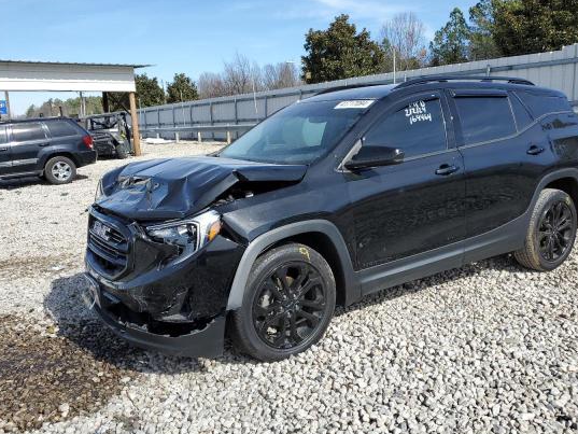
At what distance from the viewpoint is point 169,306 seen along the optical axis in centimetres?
315

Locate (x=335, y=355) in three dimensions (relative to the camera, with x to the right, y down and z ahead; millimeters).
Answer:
(319, 955, 3604)

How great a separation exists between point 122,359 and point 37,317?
1317mm

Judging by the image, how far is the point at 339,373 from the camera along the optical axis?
11.1 ft

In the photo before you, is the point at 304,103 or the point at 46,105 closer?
the point at 304,103

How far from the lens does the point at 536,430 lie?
2698 mm

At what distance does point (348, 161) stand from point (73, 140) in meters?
12.2

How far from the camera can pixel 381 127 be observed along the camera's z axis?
392 cm

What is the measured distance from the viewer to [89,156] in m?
14.4

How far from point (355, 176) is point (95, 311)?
6.67 ft

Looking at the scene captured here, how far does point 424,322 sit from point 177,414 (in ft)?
6.45

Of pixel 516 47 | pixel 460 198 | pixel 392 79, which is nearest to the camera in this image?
pixel 460 198

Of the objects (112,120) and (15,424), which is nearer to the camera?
(15,424)

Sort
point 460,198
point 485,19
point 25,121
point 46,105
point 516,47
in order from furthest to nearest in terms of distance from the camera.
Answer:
1. point 46,105
2. point 485,19
3. point 516,47
4. point 25,121
5. point 460,198

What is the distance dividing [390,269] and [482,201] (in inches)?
42.8

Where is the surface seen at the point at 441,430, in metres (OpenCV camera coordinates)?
(0.81, 1.12, 2.75)

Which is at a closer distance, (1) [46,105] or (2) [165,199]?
(2) [165,199]

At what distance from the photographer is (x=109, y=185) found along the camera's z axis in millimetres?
3998

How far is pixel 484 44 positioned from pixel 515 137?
114 ft

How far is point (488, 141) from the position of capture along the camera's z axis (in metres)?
4.41

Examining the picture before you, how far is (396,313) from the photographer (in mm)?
4191

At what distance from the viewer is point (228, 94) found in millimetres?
51259

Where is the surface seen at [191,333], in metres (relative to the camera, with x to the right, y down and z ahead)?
(-0.59, 0.70, 3.15)
